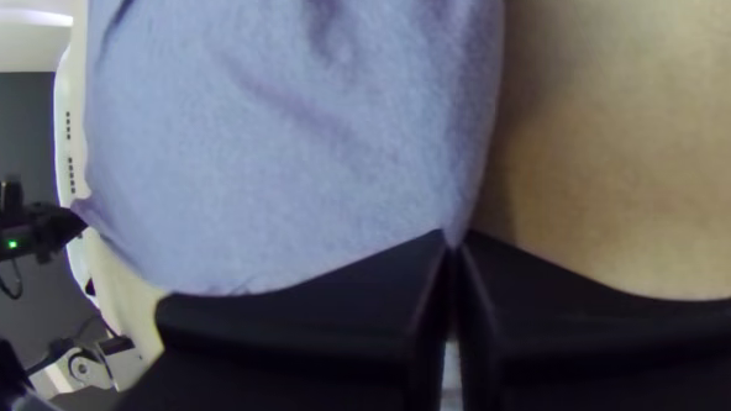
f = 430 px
deeper of the surface at x=545, y=69 and the surface at x=337, y=279: The surface at x=545, y=69
the surface at x=157, y=130 depth value: 284 millimetres
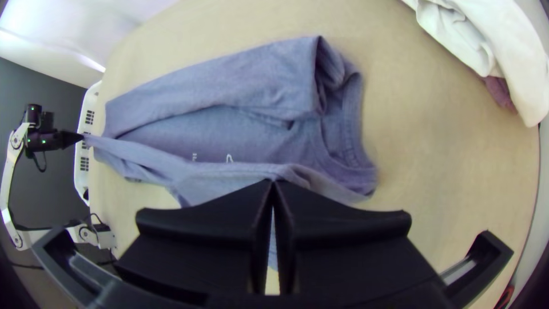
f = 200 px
deeper of the surface at x=156, y=103 and the surface at x=421, y=100: The surface at x=156, y=103
the surface at x=176, y=92 depth value: 278 millimetres
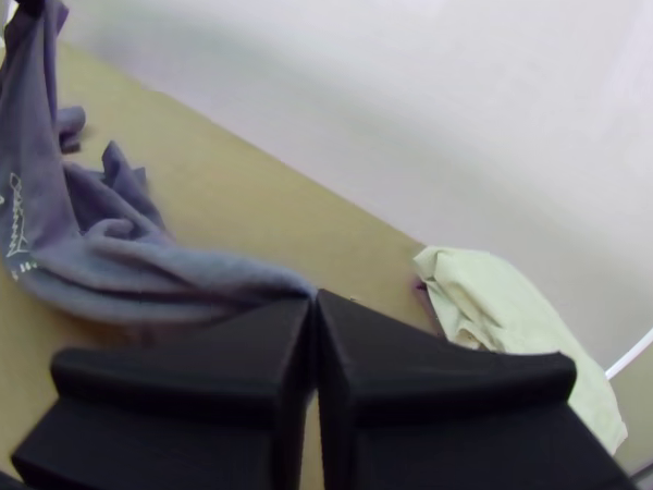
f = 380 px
deeper of the surface at x=395, y=90 and the surface at x=218, y=208: The surface at x=395, y=90
the surface at x=41, y=330 depth value: 222 millimetres
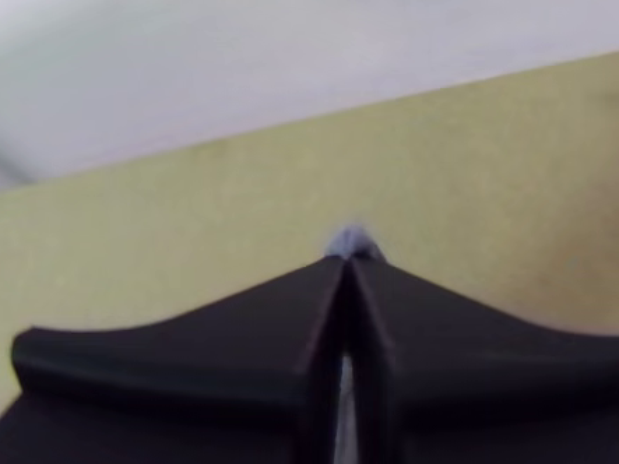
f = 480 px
deeper of the surface at x=572, y=46 and the surface at x=608, y=217: The surface at x=572, y=46
the surface at x=604, y=2 depth value: 310 millimetres
